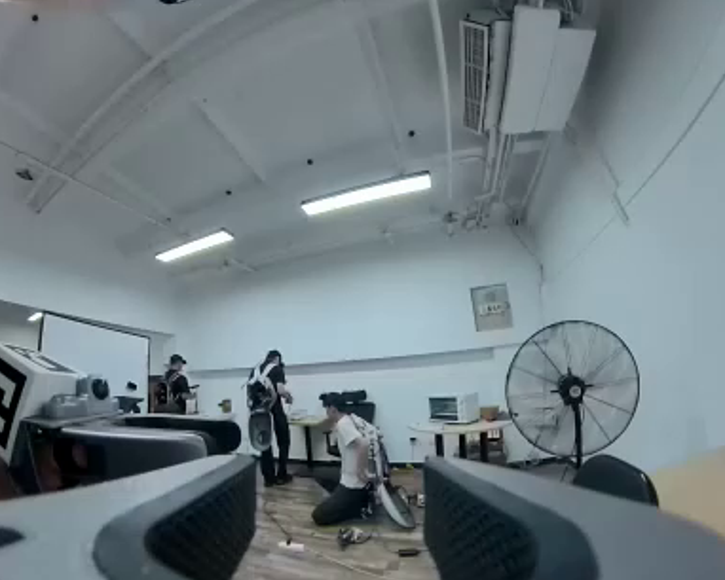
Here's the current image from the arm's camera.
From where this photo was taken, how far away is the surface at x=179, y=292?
about 4.75 metres

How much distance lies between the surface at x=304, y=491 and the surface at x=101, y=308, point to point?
about 3.76 metres

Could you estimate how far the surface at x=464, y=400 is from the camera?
about 2.41 metres

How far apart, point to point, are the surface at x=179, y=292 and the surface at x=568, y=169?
about 5.98 metres

